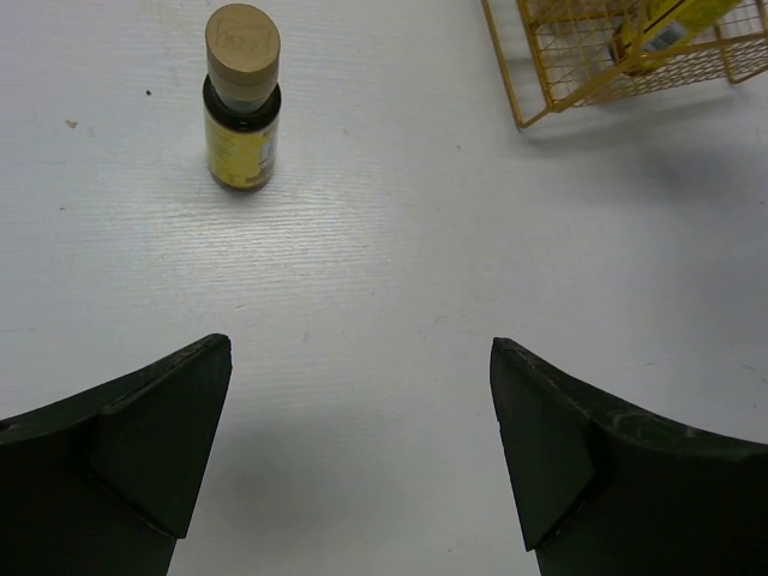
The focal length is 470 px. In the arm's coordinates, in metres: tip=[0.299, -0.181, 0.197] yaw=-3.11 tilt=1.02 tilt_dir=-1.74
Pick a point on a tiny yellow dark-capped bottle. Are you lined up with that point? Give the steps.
Tiny yellow dark-capped bottle: pixel (241, 89)
Going straight down, the gripper lands at: (287, 343)
Error right in the image ≈ -0.038 m
Error up in the image ≈ 0.102 m
Image right, in the arm's axes = (cos(yaw), sin(yaw)) = (cos(-3.11), sin(-3.11)) = (-1.000, -0.032)
Image up, in the arm's axes = (-sin(yaw), cos(yaw)) = (0.032, -1.000)
Move = error right * image right + error up * image up = -0.038 * (-1.000, -0.032) + 0.102 * (0.032, -1.000) = (0.041, -0.101) m
Goal = tip + move = (0.299, -0.181) + (0.041, -0.101) = (0.340, -0.282) m
Distance to move = sqrt(0.041^2 + (-0.101)^2) = 0.109 m
Lined up (within 0.02 m)? 0.109 >= 0.02, so no
